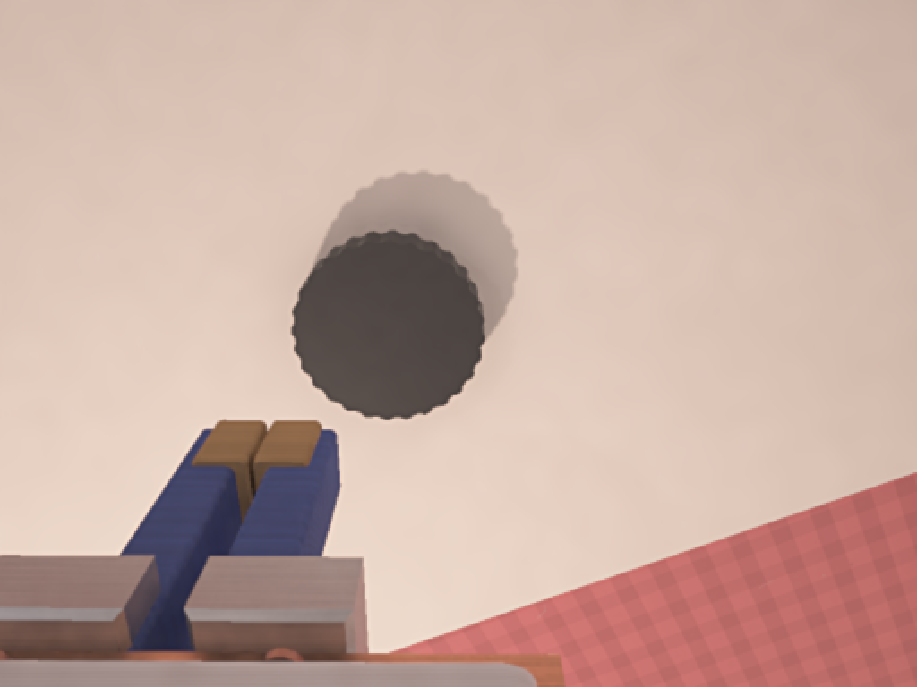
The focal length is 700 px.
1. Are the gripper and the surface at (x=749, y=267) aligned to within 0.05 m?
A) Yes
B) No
B
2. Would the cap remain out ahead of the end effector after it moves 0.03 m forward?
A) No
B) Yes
B
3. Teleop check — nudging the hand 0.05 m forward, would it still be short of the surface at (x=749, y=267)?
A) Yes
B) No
A
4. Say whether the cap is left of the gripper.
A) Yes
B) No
B
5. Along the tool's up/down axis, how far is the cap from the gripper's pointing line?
up: 0.005 m
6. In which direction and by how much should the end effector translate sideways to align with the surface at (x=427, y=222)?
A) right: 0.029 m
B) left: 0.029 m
A
